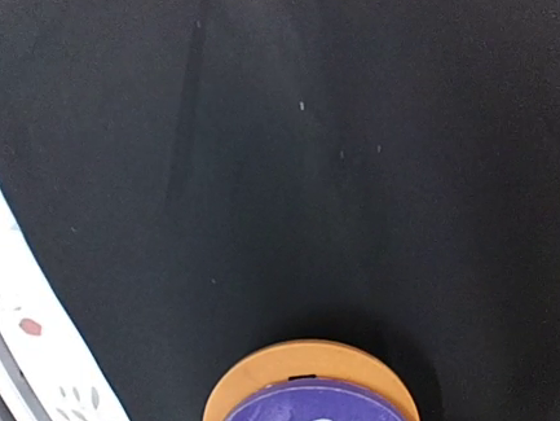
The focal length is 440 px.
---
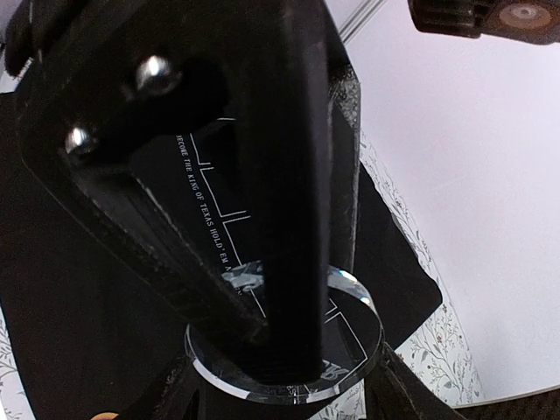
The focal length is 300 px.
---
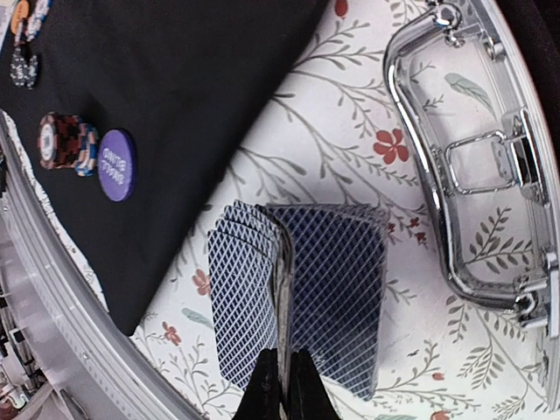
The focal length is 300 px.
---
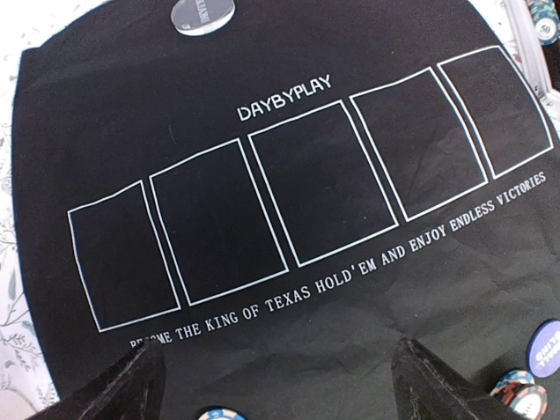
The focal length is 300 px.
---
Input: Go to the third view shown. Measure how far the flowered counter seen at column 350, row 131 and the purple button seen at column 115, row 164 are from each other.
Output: 14.4 cm.
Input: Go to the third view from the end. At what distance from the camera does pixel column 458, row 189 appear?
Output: 51.3 cm.
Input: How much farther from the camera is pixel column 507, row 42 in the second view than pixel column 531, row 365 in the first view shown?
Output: 28.0 cm.
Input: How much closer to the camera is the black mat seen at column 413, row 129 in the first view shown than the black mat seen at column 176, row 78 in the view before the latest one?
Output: 3.8 cm.
